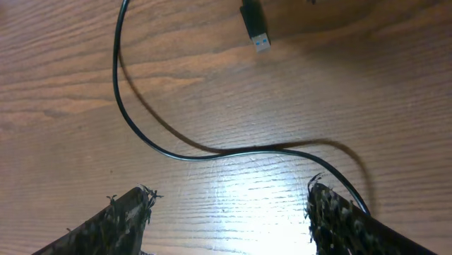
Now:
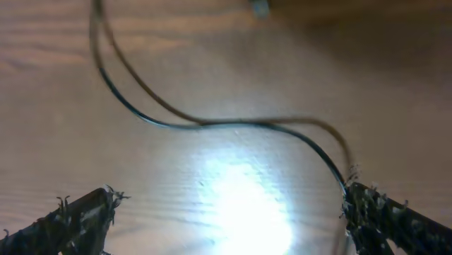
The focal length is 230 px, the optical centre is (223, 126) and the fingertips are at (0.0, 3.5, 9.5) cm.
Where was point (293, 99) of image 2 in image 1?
[305, 122]
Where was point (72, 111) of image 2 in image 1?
[100, 151]
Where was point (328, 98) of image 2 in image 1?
[338, 119]
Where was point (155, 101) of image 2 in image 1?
[174, 136]
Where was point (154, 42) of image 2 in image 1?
[168, 82]
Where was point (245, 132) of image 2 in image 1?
[260, 157]
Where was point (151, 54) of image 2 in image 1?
[167, 93]
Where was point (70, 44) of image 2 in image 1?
[96, 90]
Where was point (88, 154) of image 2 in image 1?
[117, 189]
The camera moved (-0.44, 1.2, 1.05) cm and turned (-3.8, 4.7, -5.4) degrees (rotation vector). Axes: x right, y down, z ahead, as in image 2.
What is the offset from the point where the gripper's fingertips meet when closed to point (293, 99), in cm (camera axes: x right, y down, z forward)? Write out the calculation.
Same point in image 1: (305, 122)
Lens distortion: small
With the camera's turn undone = (305, 122) rotated by (3.8, -4.7, 5.4) degrees = (285, 114)
Parallax in y = 114 - 99 = 15 px
Pixels from centre = 114 - 126 = -12 px
Depth = (focal length · move down - pixels from centre · move ahead) / parallax = (230 · 1.2 - (-12) · 1.05) / 15 = (276 - (-12.6)) / 15 = 288.6 / 15 = 19.2 cm
Right of the camera = (x - centre x) · depth / focal length = (293 - 223) · 19.2 / 230 = 5.8 cm
Down from the camera = (y - centre y) · depth / focal length = (99 - 126) · 19.2 / 230 = -2.3 cm
Offset = (right, down, depth) - fingertips = (5.8, -2.3, 19.2) - (0.0, 3.5, 9.5) = (5.8, -5.8, 9.7) cm
If I closed now, would that point be between the fingertips? no
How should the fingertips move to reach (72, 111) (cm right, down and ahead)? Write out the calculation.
Same point in image 1: (100, 151)
Lens distortion: small
With the camera's turn undone = (100, 151) rotated by (3.8, -4.7, 5.4) degrees = (74, 123)
Parallax in y = 123 - 111 = 12 px
Pixels from centre = 123 - 126 = -3 px
Depth = (focal length · move down - pixels from centre · move ahead) / parallax = (230 · 1.2 - (-3) · 1.05) / 12 = (276 - (-3.15)) / 12 = 279.15 / 12 = 23.3 cm
Right of the camera ≈ -15.6 cm
Down from the camera ≈ -1.5 cm
Offset = (right, down, depth) - fingertips = (-15.6, -1.5, 23.3) - (0.0, 3.5, 9.5) = (-15.6, -5.0, 13.8) cm
If I closed now, would that point be between the fingertips? no
